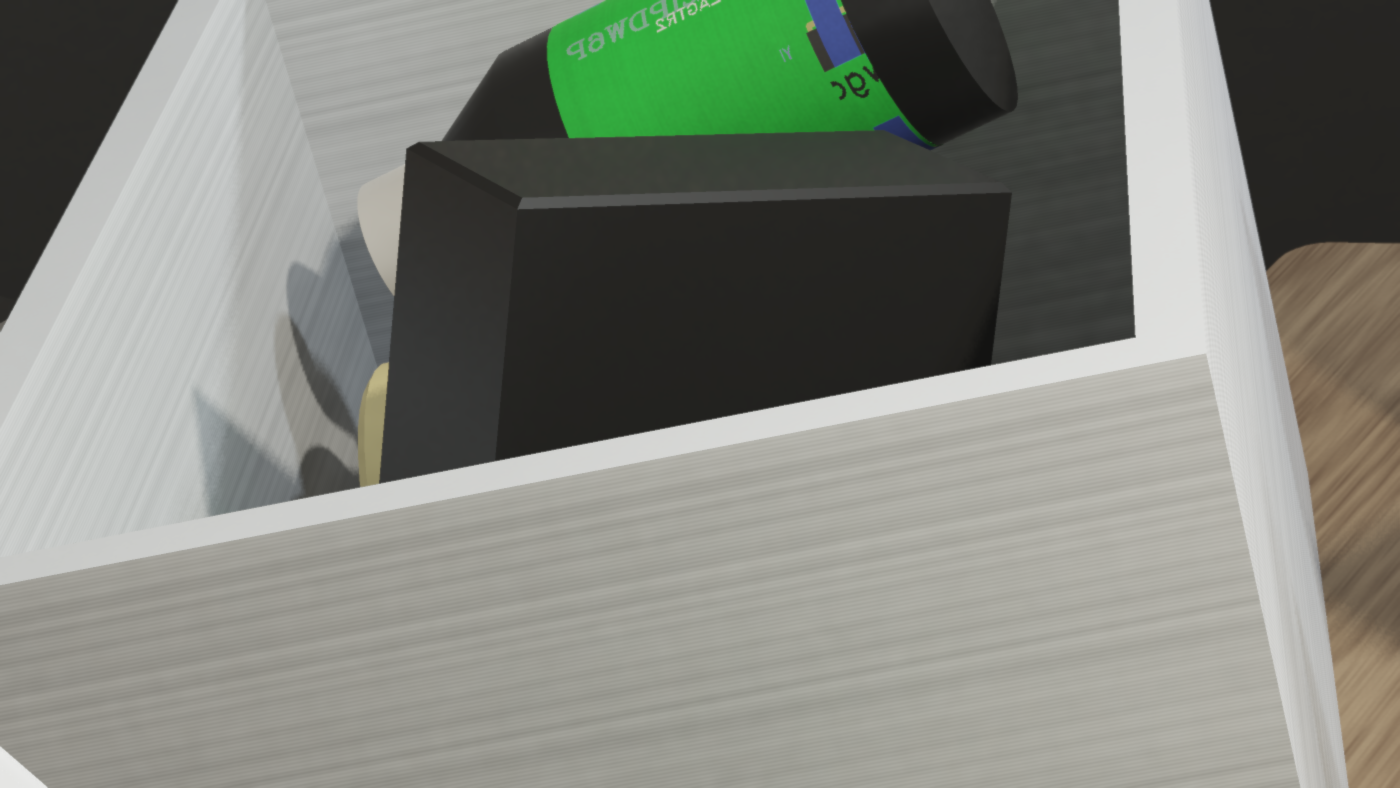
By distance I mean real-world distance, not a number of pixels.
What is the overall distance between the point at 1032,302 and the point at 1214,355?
0.293 meters

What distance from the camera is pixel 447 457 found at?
695 millimetres

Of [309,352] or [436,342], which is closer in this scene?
[436,342]

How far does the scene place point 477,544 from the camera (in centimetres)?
60.4

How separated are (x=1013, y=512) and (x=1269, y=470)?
0.135m

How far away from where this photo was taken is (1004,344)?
0.903 meters

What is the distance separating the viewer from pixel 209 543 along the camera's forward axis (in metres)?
0.608

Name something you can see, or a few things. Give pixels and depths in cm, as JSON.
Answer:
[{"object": "block", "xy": [673, 284], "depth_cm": 68.8}]

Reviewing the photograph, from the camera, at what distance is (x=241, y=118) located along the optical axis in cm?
84.6

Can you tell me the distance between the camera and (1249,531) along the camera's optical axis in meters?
0.608

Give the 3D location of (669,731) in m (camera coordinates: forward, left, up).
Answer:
(0.615, 0.004, -0.049)

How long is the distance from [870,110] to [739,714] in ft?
0.642

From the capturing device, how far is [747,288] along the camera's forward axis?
0.695 metres

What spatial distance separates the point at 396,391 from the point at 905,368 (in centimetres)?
8.6

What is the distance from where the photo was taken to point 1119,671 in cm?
60.6

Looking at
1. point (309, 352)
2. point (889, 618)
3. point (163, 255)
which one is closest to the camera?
point (889, 618)

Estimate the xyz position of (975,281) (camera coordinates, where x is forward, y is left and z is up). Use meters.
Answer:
(0.717, -0.047, 0.019)

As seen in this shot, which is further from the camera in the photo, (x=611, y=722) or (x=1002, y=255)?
(x=1002, y=255)
